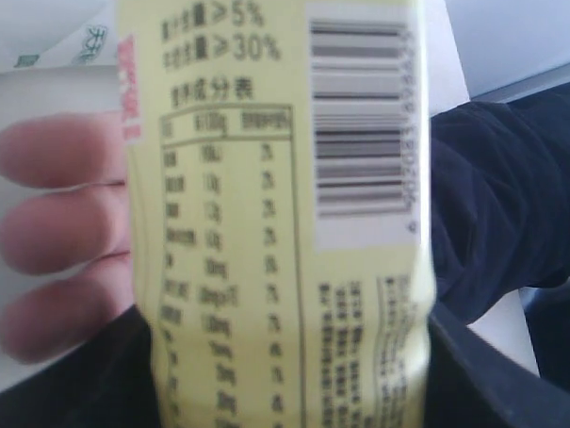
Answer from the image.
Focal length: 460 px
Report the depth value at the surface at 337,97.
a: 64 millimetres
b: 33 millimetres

a: 64 millimetres

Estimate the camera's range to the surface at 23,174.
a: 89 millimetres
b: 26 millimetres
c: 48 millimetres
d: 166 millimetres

a: 89 millimetres

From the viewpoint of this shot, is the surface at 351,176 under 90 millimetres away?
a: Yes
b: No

a: Yes

